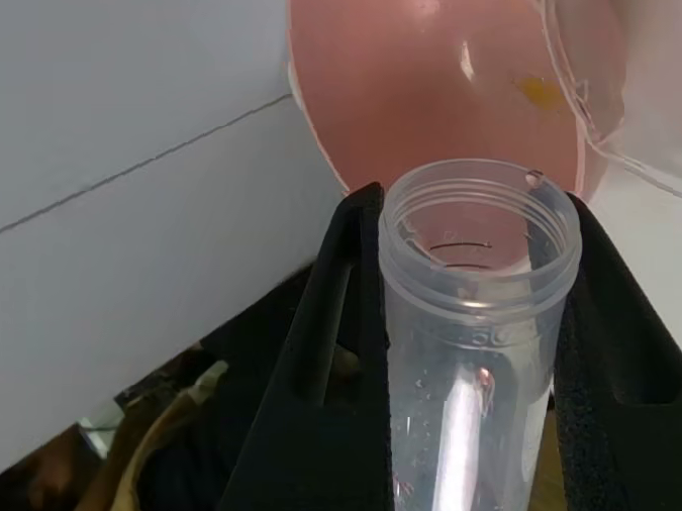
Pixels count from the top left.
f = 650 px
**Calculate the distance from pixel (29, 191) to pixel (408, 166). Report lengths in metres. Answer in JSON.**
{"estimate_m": 0.209}

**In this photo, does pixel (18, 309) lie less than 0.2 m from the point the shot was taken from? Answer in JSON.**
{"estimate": false}

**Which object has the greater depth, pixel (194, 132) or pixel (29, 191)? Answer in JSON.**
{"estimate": "pixel (194, 132)"}

